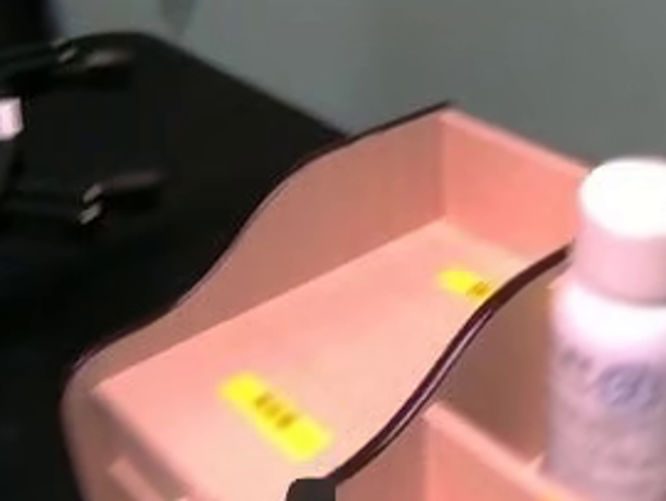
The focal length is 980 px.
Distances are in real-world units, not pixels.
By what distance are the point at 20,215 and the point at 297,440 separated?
0.155 m

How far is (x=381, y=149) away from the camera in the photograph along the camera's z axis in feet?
1.327

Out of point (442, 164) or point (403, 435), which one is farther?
point (442, 164)

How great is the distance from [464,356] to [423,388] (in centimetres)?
1.7

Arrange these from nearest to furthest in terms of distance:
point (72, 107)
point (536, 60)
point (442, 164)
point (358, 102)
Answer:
1. point (442, 164)
2. point (536, 60)
3. point (358, 102)
4. point (72, 107)

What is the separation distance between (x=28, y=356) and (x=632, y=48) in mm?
347

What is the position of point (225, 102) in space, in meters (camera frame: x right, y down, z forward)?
(-0.082, -0.117, 0.783)

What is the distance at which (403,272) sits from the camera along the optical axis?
41.1cm

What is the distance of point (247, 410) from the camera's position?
0.345 m

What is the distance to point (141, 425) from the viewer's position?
1.127ft

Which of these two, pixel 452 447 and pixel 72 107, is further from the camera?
pixel 72 107

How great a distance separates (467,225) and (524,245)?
3.4 centimetres

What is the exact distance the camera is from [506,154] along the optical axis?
0.396 metres

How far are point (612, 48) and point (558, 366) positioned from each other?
0.946ft

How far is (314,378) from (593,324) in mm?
133

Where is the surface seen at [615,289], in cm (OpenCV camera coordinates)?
(7.2, 1.0, 24.3)

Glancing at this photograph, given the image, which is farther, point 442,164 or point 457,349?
point 442,164

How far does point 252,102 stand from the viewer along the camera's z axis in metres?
0.781

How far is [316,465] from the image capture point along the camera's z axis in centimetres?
32.1

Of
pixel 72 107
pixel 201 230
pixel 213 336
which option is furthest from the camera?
pixel 72 107

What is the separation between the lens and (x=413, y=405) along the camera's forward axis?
0.305m

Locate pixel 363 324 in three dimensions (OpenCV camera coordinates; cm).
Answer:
(1.3, 2.9, 38.3)

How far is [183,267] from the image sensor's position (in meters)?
0.580
